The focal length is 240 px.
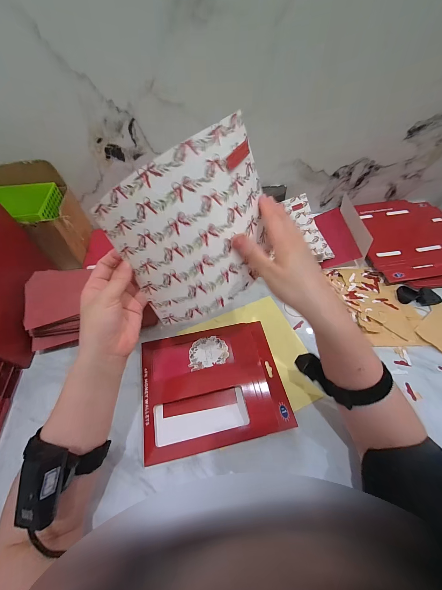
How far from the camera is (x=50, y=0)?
354 millimetres

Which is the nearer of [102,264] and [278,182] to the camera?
[102,264]

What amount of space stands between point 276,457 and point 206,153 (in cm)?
40.9

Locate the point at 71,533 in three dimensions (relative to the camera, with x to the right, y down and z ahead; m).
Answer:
(-0.176, 0.281, 0.278)

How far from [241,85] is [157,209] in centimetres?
34.7

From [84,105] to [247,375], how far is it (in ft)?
1.808

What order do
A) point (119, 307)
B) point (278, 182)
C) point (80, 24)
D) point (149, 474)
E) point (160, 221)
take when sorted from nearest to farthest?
point (160, 221), point (119, 307), point (149, 474), point (80, 24), point (278, 182)

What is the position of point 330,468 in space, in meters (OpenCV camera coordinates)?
(0.158, 0.250, 0.339)

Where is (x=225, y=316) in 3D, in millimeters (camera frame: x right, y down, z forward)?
(8, 44, 484)

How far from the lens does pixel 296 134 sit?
49.9 cm

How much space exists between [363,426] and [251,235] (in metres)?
0.295

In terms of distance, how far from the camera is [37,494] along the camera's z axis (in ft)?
0.708

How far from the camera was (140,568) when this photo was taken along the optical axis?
0.899 ft

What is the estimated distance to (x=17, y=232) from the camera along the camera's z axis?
1.476ft

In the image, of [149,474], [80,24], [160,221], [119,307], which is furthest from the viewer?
[80,24]

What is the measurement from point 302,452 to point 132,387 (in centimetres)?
29.1

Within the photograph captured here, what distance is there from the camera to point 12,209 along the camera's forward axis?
0.519 m

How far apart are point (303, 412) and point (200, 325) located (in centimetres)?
23.8

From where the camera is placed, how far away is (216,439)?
0.365 meters

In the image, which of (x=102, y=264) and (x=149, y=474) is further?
(x=149, y=474)

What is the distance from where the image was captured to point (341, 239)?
1.818 ft

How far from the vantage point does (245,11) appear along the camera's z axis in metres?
0.349

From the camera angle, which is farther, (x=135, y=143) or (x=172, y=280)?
(x=135, y=143)
